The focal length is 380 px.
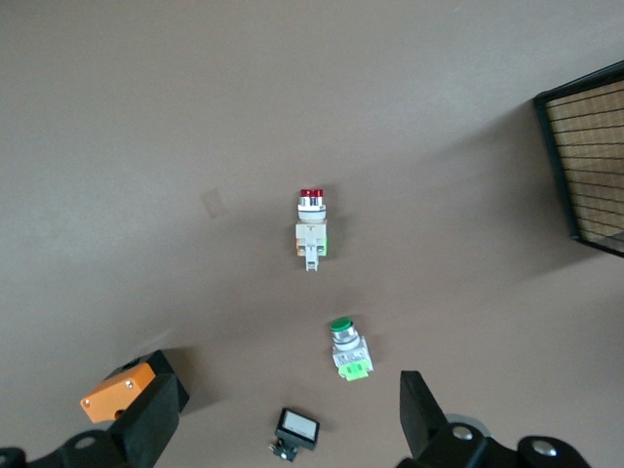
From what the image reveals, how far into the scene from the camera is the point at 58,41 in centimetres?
38.8

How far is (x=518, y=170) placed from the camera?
38.6cm

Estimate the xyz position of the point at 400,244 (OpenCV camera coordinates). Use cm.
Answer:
(9.2, 0.7, 41.1)

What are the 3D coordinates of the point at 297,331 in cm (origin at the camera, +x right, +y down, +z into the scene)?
(-2.0, 10.9, 44.0)

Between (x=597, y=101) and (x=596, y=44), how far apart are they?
0.076 metres

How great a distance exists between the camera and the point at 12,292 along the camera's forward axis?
453 mm

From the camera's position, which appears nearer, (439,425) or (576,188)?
(439,425)

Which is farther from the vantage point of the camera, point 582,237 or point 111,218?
point 111,218

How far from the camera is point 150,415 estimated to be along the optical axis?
0.125 m

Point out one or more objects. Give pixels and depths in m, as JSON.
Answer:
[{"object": "orange box", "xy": [117, 398], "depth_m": 0.402}, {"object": "small black switch", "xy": [295, 431], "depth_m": 0.438}]

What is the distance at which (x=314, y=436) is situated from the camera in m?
0.442

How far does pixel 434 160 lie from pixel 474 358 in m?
0.231

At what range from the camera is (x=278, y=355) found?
1.471ft

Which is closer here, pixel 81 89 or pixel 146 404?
pixel 146 404

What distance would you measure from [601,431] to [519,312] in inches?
7.23

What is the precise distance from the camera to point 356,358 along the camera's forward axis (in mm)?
412

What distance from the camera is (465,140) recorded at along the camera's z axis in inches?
15.11

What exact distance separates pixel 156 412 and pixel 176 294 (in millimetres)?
328
